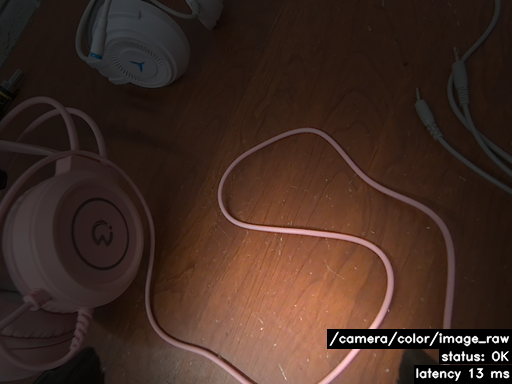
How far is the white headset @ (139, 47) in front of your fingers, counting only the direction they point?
0.270 meters
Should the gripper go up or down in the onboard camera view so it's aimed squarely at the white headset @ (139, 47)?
up
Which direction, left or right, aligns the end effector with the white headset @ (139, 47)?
left
